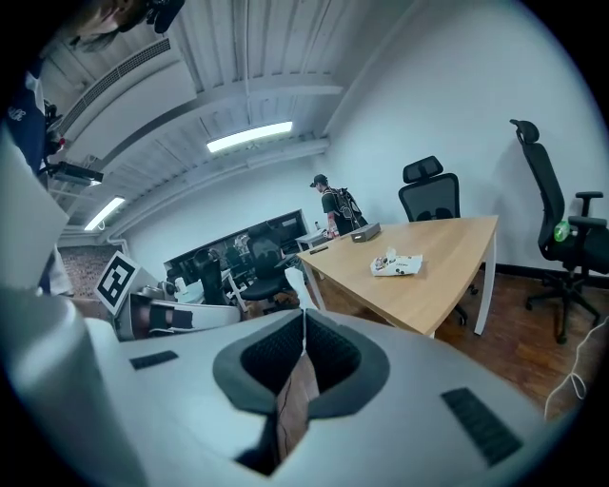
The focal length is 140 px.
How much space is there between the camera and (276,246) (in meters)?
1.803

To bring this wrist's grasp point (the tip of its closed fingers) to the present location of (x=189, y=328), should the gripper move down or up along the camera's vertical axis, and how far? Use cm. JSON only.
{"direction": "down", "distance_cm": 3.9}

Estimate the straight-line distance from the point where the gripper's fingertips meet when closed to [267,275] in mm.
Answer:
1797

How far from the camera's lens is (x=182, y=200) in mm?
2628

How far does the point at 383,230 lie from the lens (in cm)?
101.9

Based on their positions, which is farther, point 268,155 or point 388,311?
point 268,155

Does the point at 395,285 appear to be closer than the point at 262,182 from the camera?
Yes

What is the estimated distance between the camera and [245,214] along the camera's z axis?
3004 millimetres

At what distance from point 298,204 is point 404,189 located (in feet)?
7.927

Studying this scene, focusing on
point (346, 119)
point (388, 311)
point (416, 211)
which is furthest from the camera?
point (346, 119)

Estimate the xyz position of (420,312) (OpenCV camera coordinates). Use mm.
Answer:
(238, 148, 231)

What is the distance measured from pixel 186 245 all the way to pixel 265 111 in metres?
3.148

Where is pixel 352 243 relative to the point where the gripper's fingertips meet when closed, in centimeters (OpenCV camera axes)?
(36.0, -3.6, 92.0)

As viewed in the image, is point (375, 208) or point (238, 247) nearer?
point (375, 208)

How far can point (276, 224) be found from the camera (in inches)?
127.97

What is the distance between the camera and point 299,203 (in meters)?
3.268

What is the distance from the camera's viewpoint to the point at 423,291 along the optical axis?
278 millimetres

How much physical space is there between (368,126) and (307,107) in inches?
48.46

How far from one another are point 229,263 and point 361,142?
3491mm

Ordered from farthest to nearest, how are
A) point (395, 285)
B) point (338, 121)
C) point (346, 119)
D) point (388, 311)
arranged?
point (338, 121), point (346, 119), point (395, 285), point (388, 311)

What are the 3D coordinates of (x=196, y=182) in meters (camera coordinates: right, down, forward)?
(-1.986, -1.078, 2.174)

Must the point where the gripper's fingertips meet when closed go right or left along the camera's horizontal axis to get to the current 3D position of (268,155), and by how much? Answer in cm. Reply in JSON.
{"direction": "left", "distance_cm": 66.6}

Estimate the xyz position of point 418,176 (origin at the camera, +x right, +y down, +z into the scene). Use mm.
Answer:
(994, -562, 1003)

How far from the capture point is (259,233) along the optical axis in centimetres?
183.4

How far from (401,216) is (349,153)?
1413mm

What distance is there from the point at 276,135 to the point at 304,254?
2.849 m

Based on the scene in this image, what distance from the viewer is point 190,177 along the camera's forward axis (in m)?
2.213
